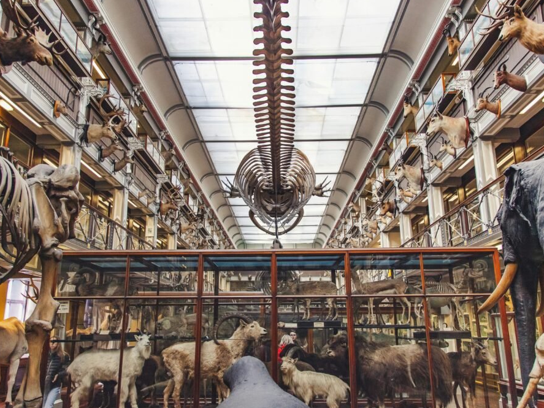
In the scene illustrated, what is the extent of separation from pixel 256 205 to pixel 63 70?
18.2 feet

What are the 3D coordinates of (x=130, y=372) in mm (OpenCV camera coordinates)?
(-1760, 2106, 5639)

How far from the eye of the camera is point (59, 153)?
11897 millimetres

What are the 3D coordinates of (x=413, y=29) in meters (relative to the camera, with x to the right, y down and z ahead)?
(4.30, -5.33, 13.62)

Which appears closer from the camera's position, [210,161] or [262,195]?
[262,195]

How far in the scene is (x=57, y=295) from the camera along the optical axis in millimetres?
5917

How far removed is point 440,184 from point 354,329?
32.1 feet

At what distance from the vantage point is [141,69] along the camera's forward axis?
15.2 metres

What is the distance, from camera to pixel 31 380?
11.2ft

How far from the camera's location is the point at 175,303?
19.2 feet

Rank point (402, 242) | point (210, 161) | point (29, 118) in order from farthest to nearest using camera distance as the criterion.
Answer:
1. point (210, 161)
2. point (402, 242)
3. point (29, 118)

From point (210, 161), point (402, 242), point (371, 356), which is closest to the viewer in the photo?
point (371, 356)

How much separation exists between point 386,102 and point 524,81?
926 centimetres

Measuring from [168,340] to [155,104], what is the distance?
12886mm

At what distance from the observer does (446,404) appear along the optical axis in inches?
216

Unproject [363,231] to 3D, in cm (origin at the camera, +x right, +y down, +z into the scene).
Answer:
(492, 147, 2393)

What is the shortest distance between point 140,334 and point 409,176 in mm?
11649

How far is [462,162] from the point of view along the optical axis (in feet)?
41.6

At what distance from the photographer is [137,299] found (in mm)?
5874

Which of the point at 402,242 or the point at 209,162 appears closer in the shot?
the point at 402,242

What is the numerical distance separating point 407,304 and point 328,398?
155 centimetres

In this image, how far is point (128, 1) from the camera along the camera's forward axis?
12.7m

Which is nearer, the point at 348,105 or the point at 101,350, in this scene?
the point at 101,350
